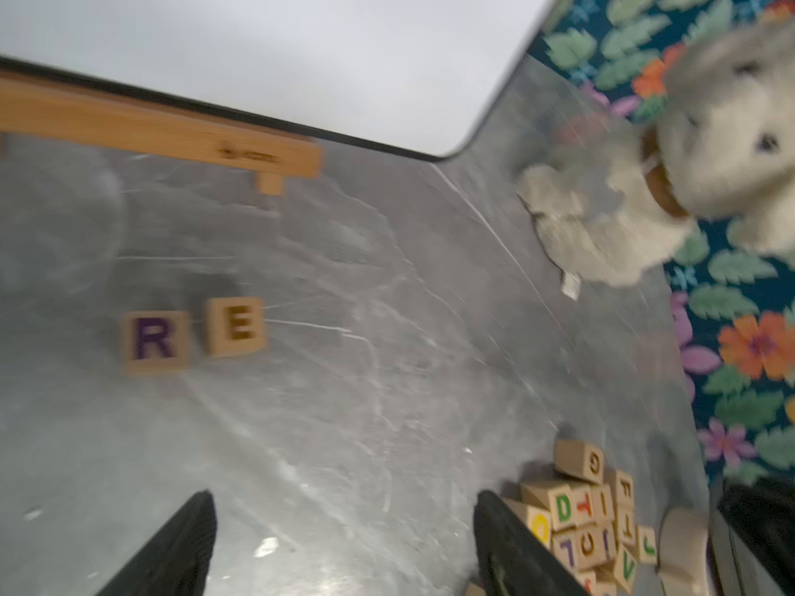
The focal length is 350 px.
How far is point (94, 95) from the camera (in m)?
0.159
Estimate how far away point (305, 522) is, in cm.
22.4
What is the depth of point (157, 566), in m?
0.062
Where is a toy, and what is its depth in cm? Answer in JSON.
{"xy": [751, 147], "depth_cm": 24.7}
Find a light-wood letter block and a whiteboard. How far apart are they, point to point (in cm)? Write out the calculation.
Light-wood letter block: at (238, 332), depth ~ 19.9 cm
Whiteboard: at (383, 72), depth ~ 20.7 cm
Difference across the image ~ 16.8 cm
Depth difference = 20.7 - 19.9 = 0.8 cm
Total distance = sqrt(difference across the image**2 + depth difference**2) = sqrt(16.8**2 + 0.8**2) = 16.8 cm
